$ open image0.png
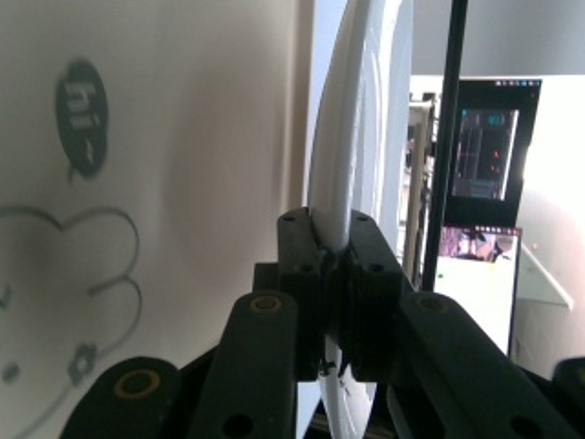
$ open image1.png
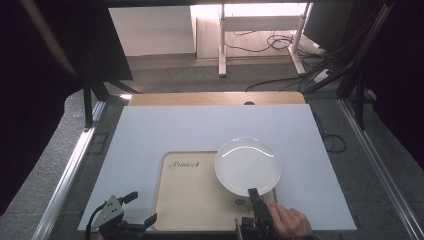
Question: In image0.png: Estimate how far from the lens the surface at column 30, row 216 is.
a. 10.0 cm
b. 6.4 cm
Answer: a. 10.0 cm

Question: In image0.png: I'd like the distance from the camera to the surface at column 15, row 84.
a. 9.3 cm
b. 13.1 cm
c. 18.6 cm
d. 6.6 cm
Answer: a. 9.3 cm

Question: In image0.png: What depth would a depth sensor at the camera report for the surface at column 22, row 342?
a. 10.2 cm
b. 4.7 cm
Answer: a. 10.2 cm

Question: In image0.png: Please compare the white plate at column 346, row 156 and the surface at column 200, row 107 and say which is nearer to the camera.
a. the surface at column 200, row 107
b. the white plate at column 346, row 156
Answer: b. the white plate at column 346, row 156

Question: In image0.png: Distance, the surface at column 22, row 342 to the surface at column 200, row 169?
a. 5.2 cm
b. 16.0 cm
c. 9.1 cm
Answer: c. 9.1 cm

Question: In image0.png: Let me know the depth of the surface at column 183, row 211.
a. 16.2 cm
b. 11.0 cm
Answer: a. 16.2 cm

